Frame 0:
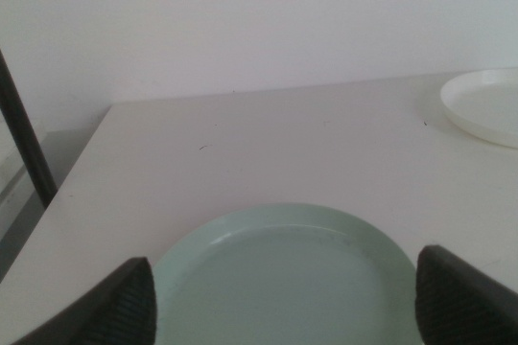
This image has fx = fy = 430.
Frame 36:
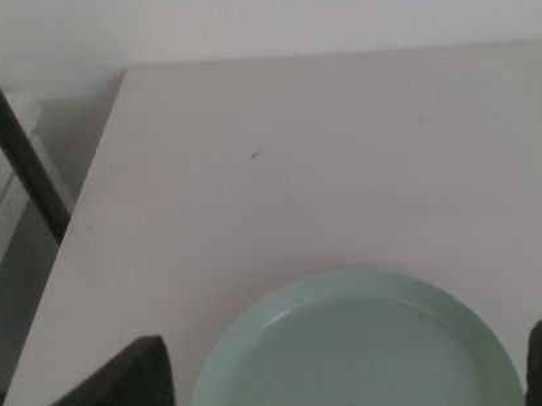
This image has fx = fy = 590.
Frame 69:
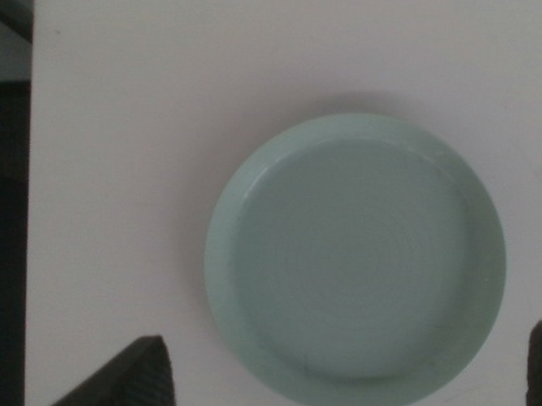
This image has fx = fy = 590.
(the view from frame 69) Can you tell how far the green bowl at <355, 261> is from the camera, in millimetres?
Approx. 376mm.
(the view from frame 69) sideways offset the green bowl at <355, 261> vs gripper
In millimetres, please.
Right 9mm.
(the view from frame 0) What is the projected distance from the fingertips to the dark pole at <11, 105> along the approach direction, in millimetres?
Approx. 298mm.
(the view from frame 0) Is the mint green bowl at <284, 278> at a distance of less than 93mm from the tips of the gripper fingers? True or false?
False.
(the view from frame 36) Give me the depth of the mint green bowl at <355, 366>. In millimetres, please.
Approx. 361mm.
